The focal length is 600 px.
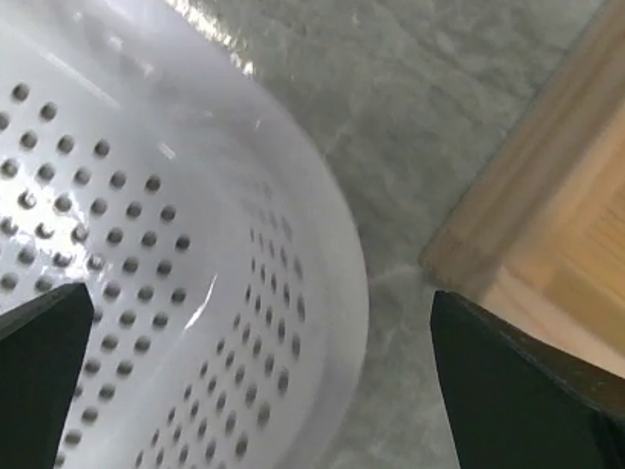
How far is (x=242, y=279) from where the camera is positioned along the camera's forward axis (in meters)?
0.221

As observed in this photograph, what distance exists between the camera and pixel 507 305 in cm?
19.9

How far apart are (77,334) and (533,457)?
101 millimetres

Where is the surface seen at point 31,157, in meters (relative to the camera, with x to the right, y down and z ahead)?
(-0.097, -0.027, 0.202)

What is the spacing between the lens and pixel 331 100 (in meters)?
0.223

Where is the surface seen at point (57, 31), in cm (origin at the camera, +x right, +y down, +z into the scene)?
(-8.5, -6.8, 19.5)

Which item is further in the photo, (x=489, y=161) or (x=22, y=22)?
(x=489, y=161)

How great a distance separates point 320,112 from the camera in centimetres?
22.4

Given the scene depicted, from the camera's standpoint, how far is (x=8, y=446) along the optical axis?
0.342 feet

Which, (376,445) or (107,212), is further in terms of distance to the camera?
(376,445)

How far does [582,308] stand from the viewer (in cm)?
26.3

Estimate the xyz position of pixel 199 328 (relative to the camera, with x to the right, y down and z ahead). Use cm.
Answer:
(-4.3, 3.6, 22.9)

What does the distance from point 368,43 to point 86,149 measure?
0.356ft

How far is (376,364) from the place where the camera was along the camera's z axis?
0.255m

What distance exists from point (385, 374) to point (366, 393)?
0.011 metres

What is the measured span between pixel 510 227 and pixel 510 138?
0.050 m

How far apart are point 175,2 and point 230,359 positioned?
0.125m

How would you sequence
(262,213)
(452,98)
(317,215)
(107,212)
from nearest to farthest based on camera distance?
(317,215) → (262,213) → (107,212) → (452,98)

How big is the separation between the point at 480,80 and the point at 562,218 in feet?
0.223

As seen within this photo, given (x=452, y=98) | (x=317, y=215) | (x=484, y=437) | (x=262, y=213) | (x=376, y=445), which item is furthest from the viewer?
(x=376, y=445)

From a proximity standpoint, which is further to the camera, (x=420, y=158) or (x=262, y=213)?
(x=420, y=158)

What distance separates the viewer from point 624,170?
0.195m

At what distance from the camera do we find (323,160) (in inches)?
9.00
